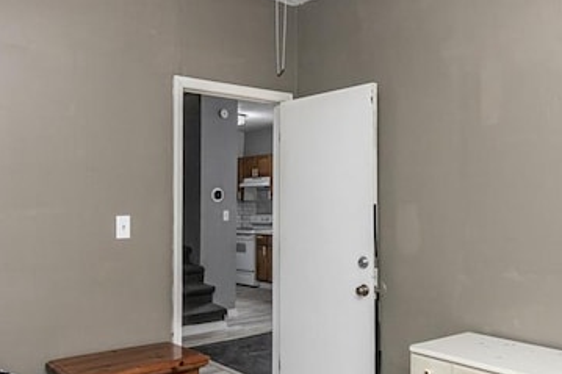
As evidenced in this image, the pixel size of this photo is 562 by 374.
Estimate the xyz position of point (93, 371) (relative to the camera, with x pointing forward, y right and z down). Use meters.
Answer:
(2.68, -0.88, 0.88)

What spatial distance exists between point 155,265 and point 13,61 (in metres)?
1.25

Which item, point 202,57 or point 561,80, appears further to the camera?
point 202,57

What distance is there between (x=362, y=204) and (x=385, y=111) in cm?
56

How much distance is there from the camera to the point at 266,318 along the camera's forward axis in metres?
7.05

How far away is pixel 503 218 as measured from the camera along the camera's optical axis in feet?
8.47

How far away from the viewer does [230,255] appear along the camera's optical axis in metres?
7.11

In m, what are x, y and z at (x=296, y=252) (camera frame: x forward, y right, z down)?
(3.63, 0.11, 0.43)

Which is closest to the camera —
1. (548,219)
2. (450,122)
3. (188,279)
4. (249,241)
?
(548,219)

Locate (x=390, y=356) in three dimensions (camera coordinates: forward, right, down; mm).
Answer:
(3157, 645, 997)

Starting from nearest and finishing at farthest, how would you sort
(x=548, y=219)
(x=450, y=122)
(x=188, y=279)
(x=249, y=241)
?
(x=548, y=219)
(x=450, y=122)
(x=188, y=279)
(x=249, y=241)

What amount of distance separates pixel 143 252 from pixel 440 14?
2098mm

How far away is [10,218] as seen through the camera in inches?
113

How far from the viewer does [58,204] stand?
301 cm

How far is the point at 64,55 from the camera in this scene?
3080 millimetres

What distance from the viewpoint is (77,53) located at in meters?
3.12

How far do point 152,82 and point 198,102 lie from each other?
384 centimetres

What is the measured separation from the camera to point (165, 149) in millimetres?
3367

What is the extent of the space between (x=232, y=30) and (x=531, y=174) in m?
2.11

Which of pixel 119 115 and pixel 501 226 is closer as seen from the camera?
pixel 501 226

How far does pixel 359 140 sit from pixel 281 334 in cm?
146

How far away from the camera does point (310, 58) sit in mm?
3854

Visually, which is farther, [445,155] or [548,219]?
[445,155]
